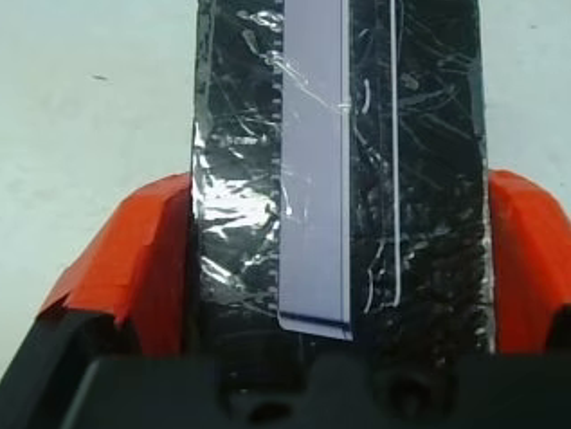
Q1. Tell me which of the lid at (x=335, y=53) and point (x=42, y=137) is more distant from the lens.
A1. point (x=42, y=137)

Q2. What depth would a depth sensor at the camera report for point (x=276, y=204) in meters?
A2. about 0.108 m

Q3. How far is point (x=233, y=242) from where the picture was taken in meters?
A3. about 0.107 m

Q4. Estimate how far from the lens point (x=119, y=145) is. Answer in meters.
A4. about 0.164 m

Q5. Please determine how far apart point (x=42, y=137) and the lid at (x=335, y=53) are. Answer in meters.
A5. about 0.092 m

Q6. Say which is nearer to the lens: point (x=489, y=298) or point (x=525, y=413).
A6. point (x=525, y=413)

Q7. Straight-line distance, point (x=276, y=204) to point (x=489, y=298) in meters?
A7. about 0.045 m

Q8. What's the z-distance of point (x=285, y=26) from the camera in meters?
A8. about 0.117 m

